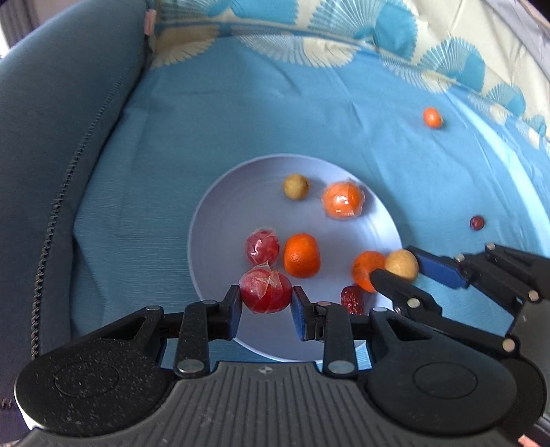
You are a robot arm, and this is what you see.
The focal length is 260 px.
Query: Can you tell whether the red plastic-wrapped apple seen at column 266, row 291 is broader than 70 mm? Return a boolean.
Result: False
Query: Which is further off, the blue cloth seen at column 232, row 104 or the red plastic-wrapped apple seen at column 266, row 291?
Result: The blue cloth.
